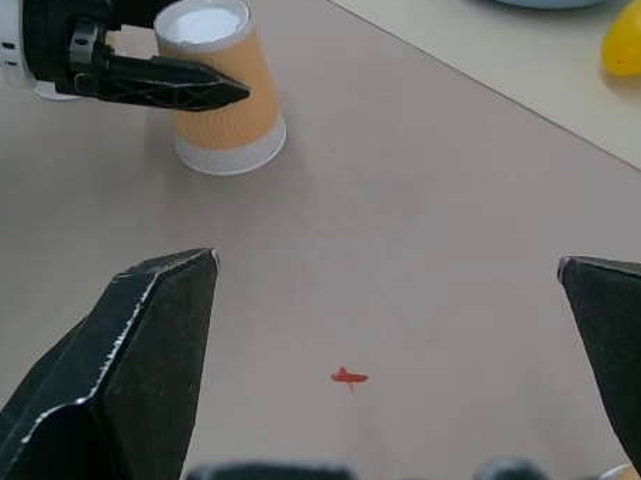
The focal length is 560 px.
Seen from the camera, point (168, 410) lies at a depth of 0.075 m.
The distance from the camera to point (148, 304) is 0.072 m.
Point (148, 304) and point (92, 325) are 0.007 m apart.
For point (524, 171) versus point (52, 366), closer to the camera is point (52, 366).
